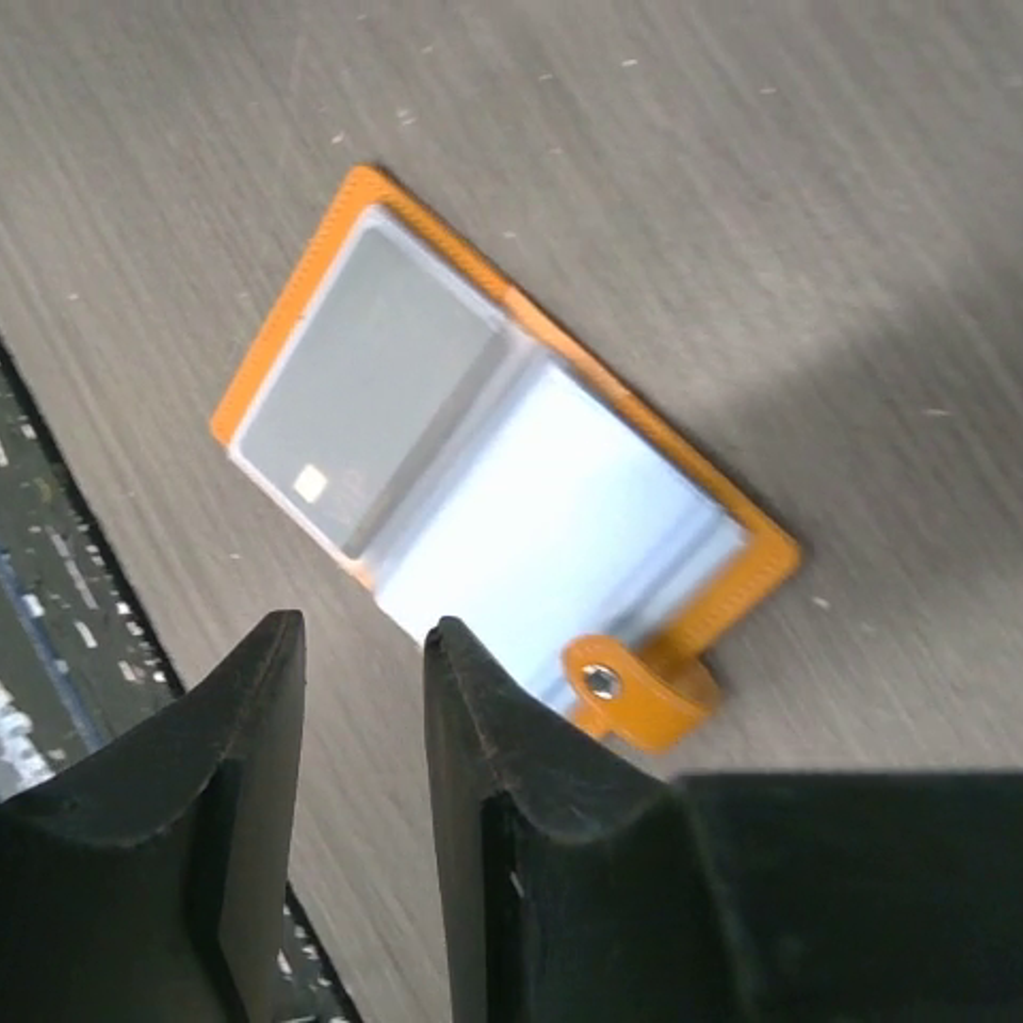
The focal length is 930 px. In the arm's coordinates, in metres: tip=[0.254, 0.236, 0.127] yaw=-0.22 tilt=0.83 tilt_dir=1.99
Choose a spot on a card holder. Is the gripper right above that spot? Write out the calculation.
Card holder: pixel (478, 469)
Where the gripper would land: (594, 508)
Error right in the picture ≈ -0.033 m
Error up in the picture ≈ 0.007 m
Picture right, in the arm's axes = (cos(yaw), sin(yaw)) = (cos(-0.22), sin(-0.22)) = (0.976, -0.218)
Picture up, in the arm's axes = (-sin(yaw), cos(yaw)) = (0.218, 0.976)
Move = error right × picture right + error up × picture up = -0.033 × (0.976, -0.218) + 0.007 × (0.218, 0.976) = (-0.031, 0.014) m
New position = tip + move = (0.254, 0.236) + (-0.031, 0.014) = (0.223, 0.250) m
Length of the move = √((-0.031)² + 0.014²) = 0.034 m
Lined up (within 0.02 m)? 0.034 ≥ 0.02, so no
